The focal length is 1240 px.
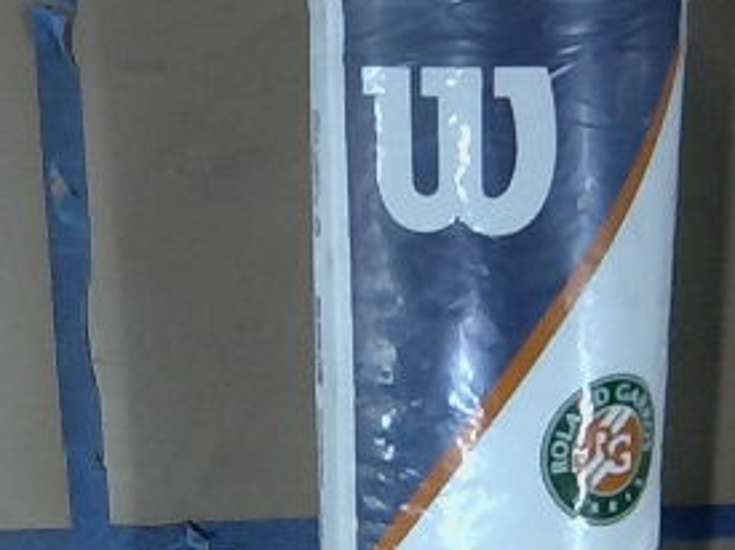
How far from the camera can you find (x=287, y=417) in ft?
1.011

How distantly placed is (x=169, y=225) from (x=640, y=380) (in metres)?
0.116

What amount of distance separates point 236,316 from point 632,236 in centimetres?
10.5

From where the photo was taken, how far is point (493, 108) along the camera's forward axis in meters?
0.226

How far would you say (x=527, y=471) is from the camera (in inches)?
9.48

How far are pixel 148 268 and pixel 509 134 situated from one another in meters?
0.107

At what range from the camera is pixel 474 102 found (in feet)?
0.742

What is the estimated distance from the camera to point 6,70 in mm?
283

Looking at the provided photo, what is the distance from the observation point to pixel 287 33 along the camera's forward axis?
0.949 ft

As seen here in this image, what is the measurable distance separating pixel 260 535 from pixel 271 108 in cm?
10.8

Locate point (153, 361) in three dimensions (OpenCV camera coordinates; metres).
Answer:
(-0.052, 0.021, 0.301)

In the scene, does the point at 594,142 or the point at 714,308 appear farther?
the point at 714,308

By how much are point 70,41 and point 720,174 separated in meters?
0.157

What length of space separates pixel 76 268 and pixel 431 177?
104 mm

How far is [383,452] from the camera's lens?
24.7 centimetres

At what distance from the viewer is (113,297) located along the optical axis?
29.7cm

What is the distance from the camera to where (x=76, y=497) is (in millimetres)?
306

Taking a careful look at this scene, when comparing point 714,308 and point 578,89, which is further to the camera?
point 714,308

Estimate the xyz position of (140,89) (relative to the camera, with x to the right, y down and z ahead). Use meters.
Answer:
(-0.053, -0.043, 0.288)

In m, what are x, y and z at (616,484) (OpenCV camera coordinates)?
(0.048, 0.041, 0.246)
